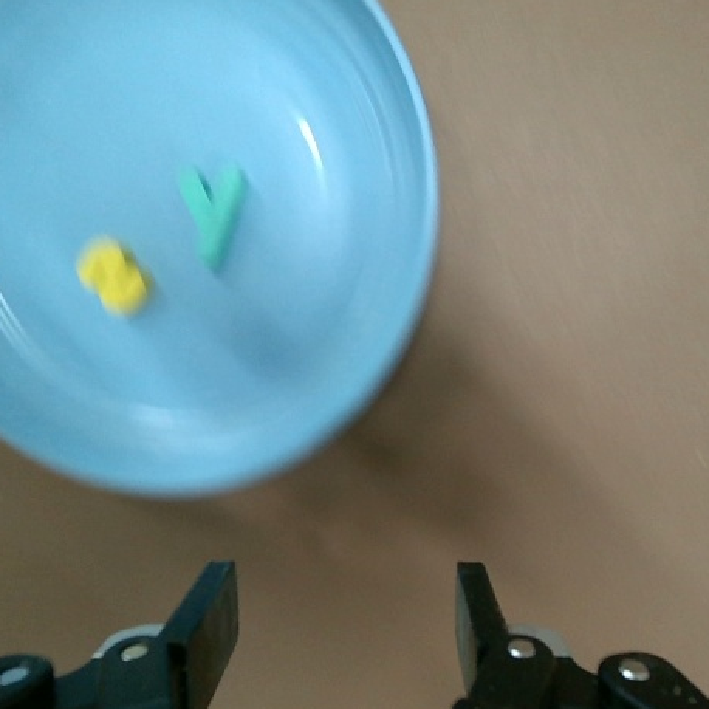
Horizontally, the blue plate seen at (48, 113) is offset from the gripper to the left.
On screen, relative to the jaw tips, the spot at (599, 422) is higher.
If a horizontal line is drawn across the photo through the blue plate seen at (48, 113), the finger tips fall below it.
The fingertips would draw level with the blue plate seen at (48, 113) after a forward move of 62mm.
